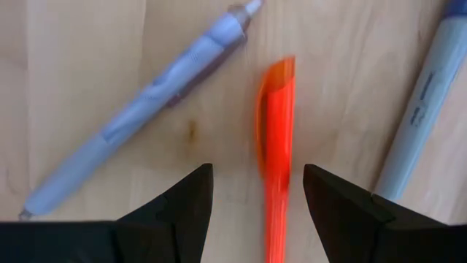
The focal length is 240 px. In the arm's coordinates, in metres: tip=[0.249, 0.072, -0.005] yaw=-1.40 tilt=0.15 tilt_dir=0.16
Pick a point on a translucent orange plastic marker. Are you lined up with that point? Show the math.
Translucent orange plastic marker: at (276, 147)
Going straight down, the gripper lands at: (256, 168)
Gap right in the image ~ 0.009 m
Gap up in the image ~ 0.012 m
Image right, in the arm's axes = (cos(yaw), sin(yaw)) = (cos(-1.40), sin(-1.40)) = (0.170, -0.985)
Image up, in the arm's axes = (-sin(yaw), cos(yaw)) = (0.985, 0.170)
Move = gap right * image right + gap up * image up = 0.009 * (0.170, -0.985) + 0.012 * (0.985, 0.170) = (0.013, -0.007) m
New position = tip + move = (0.249, 0.072) + (0.013, -0.007) = (0.262, 0.065) m
Length of the move = sqrt(0.013**2 + (-0.007)**2) = 0.015 m
Lined up (within 0.02 m)? 0.015 < 0.02, so yes
